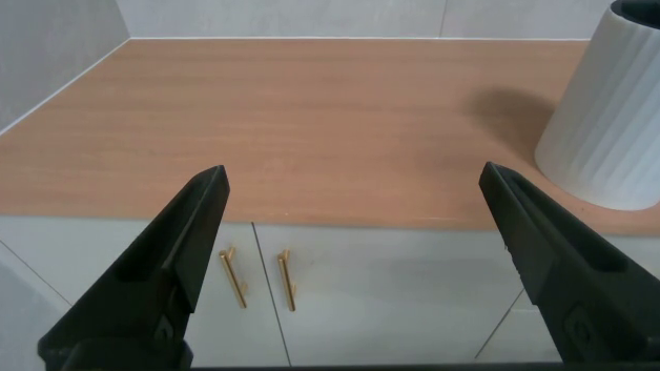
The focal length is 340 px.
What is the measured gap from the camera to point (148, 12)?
2.877 feet

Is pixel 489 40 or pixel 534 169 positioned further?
pixel 489 40

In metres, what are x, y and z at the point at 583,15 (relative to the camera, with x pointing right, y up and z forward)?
(0.622, 0.417, 0.838)

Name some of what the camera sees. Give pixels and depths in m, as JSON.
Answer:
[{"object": "cabinet handles", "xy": [234, 281], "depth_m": 0.531}]

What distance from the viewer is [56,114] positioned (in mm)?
628

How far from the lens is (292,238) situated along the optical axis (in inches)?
18.82

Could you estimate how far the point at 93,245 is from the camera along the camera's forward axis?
52.1cm

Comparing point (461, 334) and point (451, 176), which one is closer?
point (451, 176)

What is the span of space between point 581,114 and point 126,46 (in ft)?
3.224

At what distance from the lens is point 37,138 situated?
1.874 feet

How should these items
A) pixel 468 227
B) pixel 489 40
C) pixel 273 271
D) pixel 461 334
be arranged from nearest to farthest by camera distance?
pixel 468 227 → pixel 273 271 → pixel 461 334 → pixel 489 40

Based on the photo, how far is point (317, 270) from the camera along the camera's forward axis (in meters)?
0.540

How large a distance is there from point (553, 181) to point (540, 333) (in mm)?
394

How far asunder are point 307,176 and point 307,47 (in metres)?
0.500

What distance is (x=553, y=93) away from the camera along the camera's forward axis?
0.667m

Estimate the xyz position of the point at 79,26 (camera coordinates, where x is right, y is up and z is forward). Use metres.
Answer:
(-0.540, 0.342, 0.742)

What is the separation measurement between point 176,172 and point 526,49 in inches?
33.41

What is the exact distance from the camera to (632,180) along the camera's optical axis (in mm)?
401
